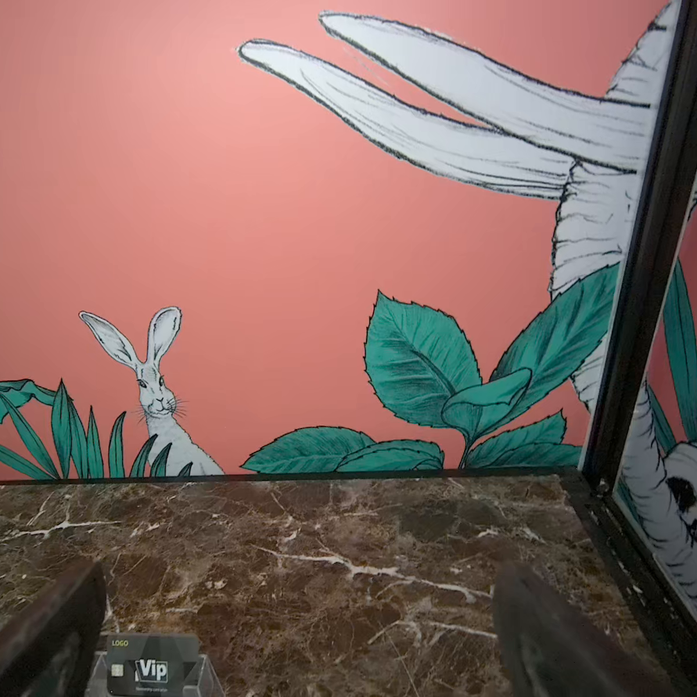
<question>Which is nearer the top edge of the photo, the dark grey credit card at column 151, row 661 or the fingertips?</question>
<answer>the fingertips</answer>
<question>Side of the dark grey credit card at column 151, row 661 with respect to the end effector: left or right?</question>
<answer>left</answer>
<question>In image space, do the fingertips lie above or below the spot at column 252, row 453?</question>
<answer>below</answer>
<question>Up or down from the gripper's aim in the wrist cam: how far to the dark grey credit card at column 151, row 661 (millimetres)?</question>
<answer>278 down</answer>
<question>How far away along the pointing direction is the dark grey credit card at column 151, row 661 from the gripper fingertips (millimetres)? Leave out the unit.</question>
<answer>127</answer>
